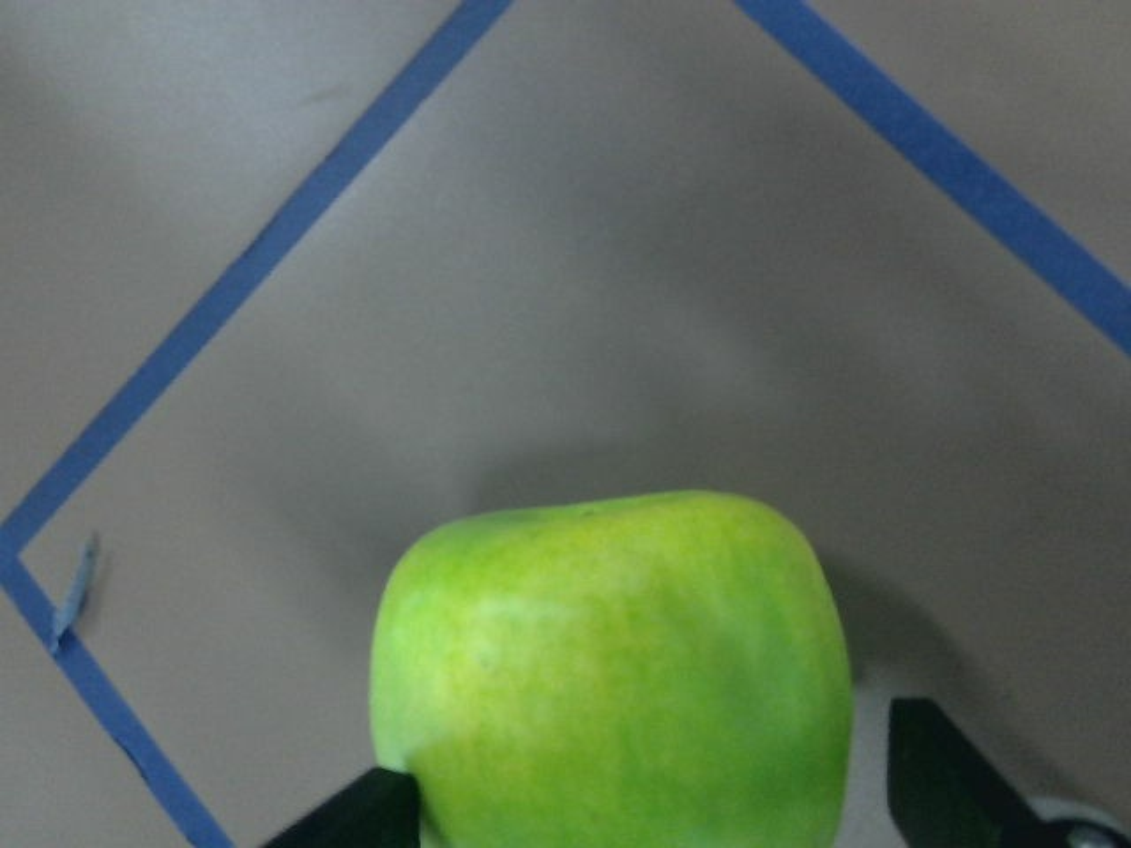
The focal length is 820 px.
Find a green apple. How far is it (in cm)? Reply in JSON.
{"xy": [607, 672], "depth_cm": 12.3}
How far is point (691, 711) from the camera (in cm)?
12.3
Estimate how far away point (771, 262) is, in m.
0.178
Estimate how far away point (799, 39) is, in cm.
17.9
